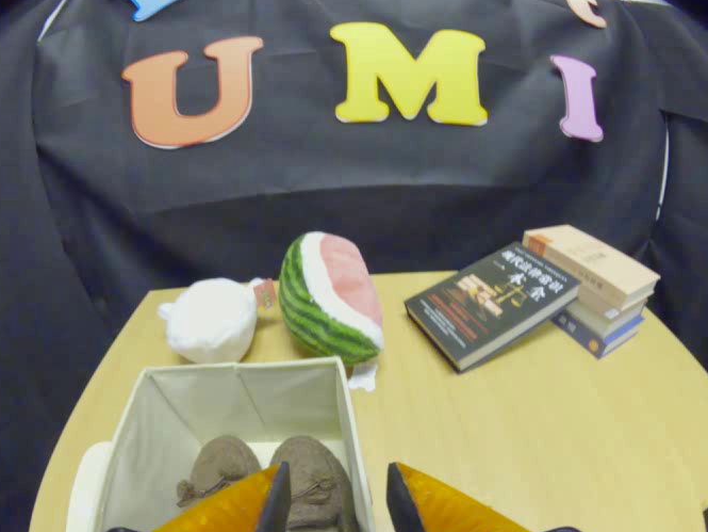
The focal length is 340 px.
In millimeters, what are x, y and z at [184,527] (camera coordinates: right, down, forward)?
(-53, 88, 64)

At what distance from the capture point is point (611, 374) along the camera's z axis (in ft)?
1.38

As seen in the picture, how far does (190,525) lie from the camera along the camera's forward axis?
6.6 cm

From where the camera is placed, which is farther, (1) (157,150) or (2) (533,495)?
(1) (157,150)

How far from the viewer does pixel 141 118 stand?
612mm

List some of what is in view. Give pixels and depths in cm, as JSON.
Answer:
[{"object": "tabletop", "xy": [565, 439], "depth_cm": 31.8}]

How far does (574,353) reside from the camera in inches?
19.23

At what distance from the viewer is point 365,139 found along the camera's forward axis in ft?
2.35

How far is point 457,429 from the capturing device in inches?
14.34

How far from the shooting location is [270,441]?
337 mm

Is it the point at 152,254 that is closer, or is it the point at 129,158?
the point at 129,158

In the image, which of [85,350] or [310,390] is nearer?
[310,390]

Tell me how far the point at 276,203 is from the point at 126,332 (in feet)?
1.52

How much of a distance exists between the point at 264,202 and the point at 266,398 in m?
0.55

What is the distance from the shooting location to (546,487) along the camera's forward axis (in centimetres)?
25.6

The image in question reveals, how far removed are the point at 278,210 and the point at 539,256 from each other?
551mm

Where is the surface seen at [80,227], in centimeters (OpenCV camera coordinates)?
(-70.5, -15.2, 67.6)

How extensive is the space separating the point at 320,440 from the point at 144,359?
0.39 metres
